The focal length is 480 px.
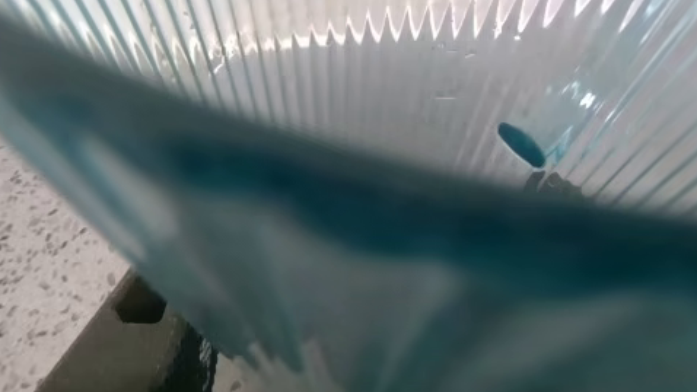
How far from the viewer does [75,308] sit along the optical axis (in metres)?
0.152

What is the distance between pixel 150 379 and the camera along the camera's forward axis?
0.069 metres

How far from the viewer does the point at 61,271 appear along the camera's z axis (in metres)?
0.159

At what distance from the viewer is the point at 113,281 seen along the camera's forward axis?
0.157 metres

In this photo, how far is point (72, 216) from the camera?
0.170 metres

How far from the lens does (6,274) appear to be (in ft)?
0.516

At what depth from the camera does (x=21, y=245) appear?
163mm

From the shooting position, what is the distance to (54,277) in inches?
6.19

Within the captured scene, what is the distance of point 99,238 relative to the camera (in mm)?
166
